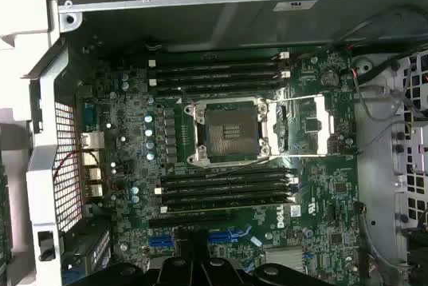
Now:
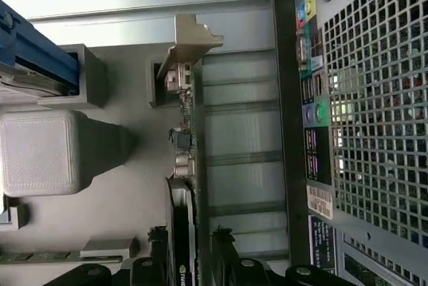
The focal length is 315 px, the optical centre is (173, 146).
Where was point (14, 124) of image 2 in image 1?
out of view
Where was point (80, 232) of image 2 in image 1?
out of view
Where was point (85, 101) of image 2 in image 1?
out of view
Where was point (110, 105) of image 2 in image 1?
out of view
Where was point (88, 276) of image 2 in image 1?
on the gripper
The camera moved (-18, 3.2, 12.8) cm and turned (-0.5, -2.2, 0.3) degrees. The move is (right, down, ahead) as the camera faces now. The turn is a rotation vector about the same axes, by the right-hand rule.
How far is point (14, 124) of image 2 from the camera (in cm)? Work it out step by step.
Match in image 1: out of view, so can't triangulate
Depth: about 10.3 cm
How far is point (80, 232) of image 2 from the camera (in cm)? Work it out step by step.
Match in image 1: out of view, so can't triangulate
Depth: about 24.5 cm
